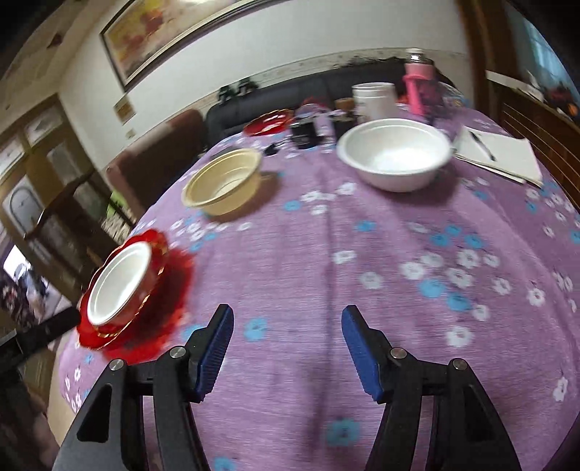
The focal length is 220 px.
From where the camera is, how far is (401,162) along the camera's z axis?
0.28 m

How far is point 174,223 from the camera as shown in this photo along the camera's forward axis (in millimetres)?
379

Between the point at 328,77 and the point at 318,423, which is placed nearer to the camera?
the point at 318,423

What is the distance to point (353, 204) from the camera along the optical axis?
0.26 m

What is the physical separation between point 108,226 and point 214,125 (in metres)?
1.61

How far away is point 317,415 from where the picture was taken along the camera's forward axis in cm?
12.3

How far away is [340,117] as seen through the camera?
0.36m

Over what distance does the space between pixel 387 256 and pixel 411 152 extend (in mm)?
186

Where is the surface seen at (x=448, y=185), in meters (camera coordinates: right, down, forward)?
(0.211, -0.085, 0.226)

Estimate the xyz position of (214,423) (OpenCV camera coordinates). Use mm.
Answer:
(-59, 140, 132)

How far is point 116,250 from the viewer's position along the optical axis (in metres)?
0.30

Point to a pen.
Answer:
(482,145)

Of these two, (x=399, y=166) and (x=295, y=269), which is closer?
(x=295, y=269)

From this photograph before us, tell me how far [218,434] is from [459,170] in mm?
419

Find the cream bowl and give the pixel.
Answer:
(225, 185)

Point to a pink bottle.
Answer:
(417, 83)

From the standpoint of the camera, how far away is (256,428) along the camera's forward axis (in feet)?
0.41

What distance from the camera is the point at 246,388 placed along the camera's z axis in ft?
0.49

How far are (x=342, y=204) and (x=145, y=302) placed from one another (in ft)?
0.85

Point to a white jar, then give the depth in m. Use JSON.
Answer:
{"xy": [373, 100], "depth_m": 0.325}

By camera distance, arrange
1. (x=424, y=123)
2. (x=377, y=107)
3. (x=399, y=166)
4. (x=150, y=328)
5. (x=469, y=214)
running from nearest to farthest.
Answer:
(x=469, y=214) → (x=150, y=328) → (x=399, y=166) → (x=377, y=107) → (x=424, y=123)
